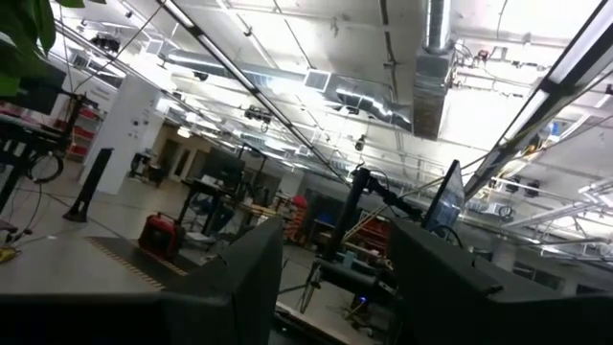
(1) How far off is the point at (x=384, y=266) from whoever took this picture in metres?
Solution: 1.12 m
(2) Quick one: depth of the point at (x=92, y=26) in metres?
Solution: 4.11 m
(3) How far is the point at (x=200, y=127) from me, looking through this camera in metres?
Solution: 4.78 m
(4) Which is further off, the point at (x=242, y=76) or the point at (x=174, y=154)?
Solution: the point at (x=174, y=154)
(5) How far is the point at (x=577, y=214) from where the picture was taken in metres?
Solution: 3.94 m
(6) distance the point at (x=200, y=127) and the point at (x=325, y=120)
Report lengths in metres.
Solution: 1.92 m
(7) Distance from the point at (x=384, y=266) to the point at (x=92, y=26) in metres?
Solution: 4.94 m
